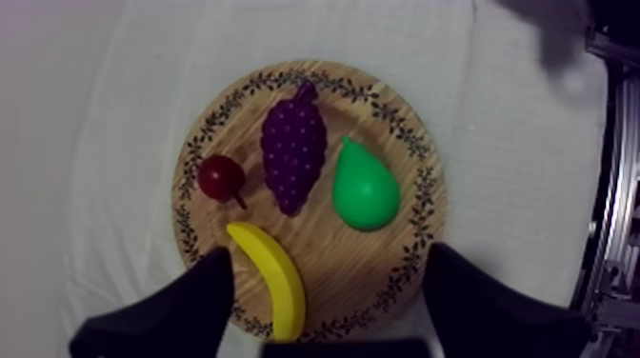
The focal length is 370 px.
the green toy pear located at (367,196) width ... 6 centimetres
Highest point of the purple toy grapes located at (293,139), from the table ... 6 centimetres
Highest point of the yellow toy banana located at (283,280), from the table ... 4 centimetres
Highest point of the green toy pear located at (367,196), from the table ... 6 centimetres
